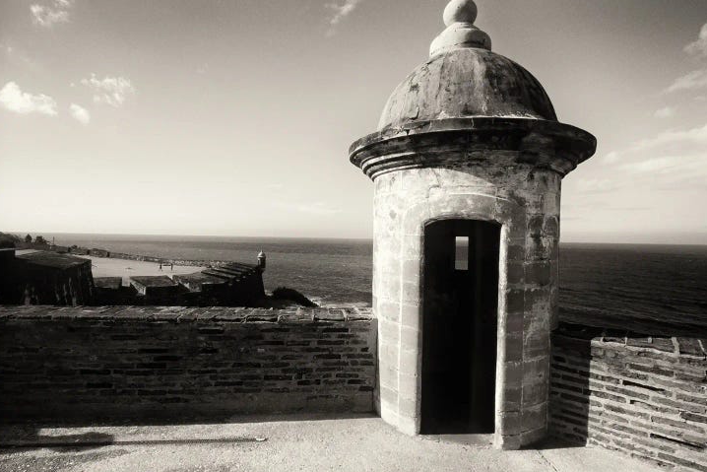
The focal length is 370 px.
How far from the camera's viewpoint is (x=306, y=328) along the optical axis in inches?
158

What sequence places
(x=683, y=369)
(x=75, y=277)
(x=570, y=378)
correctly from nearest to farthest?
1. (x=683, y=369)
2. (x=570, y=378)
3. (x=75, y=277)

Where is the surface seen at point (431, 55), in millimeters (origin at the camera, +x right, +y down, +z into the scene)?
(902, -2065, 4215)

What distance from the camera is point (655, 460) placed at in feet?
10.5

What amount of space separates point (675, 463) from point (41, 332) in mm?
6142

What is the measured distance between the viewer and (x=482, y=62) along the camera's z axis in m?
3.70

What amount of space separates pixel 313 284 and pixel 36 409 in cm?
4165

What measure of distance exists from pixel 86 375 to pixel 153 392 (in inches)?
27.9

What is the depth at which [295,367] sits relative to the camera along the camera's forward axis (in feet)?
13.2

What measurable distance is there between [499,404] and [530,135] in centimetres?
254

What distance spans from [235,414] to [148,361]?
1093 mm

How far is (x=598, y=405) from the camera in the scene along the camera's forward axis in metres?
3.47

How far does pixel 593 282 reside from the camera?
51.3m

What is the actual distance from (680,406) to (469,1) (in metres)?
4.47

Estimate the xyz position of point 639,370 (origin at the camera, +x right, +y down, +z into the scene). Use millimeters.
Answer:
(2554, 1203, 3237)

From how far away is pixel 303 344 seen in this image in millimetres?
4010

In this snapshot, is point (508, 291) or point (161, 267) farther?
point (161, 267)

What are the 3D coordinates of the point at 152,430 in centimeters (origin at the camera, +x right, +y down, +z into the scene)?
(-203, 196, 373)

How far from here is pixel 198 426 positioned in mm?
3805

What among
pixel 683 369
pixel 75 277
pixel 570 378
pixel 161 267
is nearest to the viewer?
pixel 683 369

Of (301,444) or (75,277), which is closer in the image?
(301,444)

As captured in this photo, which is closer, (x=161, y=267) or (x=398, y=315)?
(x=398, y=315)

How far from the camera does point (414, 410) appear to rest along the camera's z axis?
3698mm
